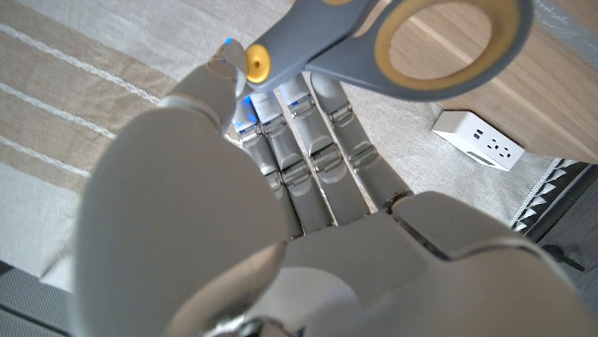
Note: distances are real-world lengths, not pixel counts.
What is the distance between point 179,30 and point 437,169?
59.2cm

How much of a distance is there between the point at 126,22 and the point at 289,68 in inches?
19.87

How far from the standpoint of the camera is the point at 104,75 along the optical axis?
1.407 feet

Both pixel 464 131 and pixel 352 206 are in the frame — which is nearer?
pixel 352 206

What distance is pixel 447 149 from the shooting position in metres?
0.447

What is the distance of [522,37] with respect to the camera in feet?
0.211

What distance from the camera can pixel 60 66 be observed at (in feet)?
1.395

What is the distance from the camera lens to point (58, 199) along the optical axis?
0.493m

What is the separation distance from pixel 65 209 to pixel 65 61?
1.013 ft

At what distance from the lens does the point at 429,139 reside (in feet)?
1.451

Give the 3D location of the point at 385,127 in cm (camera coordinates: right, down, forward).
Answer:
(19.2, -8.8, 43.8)

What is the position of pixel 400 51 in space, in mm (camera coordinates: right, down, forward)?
(170, -180, 333)

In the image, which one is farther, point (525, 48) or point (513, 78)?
point (513, 78)

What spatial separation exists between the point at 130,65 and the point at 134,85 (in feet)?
0.114

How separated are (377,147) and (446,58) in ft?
0.614

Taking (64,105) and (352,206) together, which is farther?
(64,105)

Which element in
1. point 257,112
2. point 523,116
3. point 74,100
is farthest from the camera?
point 74,100

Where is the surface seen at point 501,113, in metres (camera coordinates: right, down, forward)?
(0.332, -0.088, 0.333)

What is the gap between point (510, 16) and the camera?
0.215 ft

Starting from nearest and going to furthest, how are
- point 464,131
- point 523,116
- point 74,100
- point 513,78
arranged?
point 513,78, point 523,116, point 464,131, point 74,100

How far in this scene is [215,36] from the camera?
0.406 meters

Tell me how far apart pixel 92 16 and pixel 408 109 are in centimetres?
64.9

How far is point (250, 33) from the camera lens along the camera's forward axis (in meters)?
0.406
